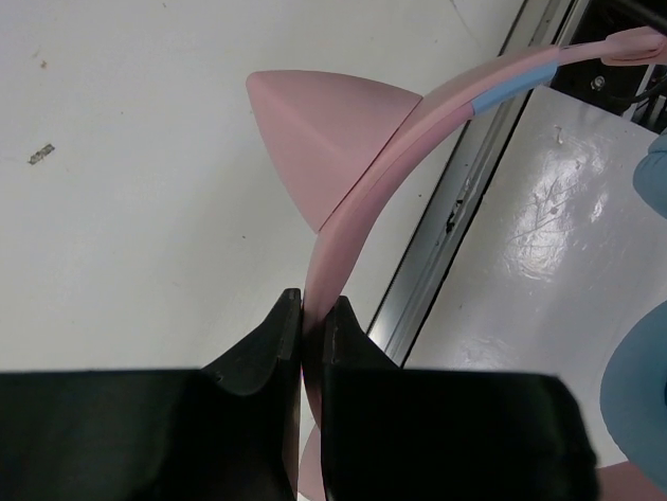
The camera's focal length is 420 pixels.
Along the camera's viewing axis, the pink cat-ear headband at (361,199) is 11.5 cm out.
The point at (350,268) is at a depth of 12.5 cm.
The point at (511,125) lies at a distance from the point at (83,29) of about 46.1 cm.
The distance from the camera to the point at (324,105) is 11.9 cm.
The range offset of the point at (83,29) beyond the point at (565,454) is 42.0 cm.
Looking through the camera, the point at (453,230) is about 38.7 cm away.
